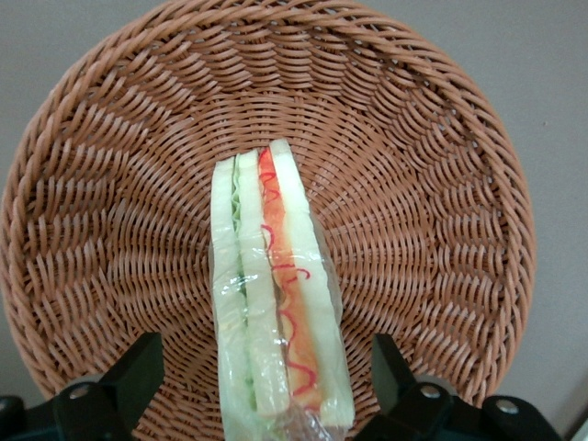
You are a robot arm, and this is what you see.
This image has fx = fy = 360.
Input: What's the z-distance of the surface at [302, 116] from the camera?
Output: The surface at [302, 116] has a depth from the camera of 22.5 cm.
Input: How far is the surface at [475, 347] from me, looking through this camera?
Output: In this image, the depth of the surface at [475, 347] is roughly 20.8 cm.
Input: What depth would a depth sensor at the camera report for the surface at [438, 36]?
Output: Judging by eye, the surface at [438, 36] is 23.4 cm from the camera.
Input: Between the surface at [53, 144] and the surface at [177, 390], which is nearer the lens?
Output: In the comparison between the surface at [177, 390] and the surface at [53, 144], the closer to the camera is the surface at [53, 144].
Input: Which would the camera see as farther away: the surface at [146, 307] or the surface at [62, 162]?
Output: Between the surface at [62, 162] and the surface at [146, 307], the one that lies farther from the camera is the surface at [146, 307].
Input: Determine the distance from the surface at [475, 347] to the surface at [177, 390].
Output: The direct distance between the surface at [475, 347] and the surface at [177, 390] works out to 19.5 cm.
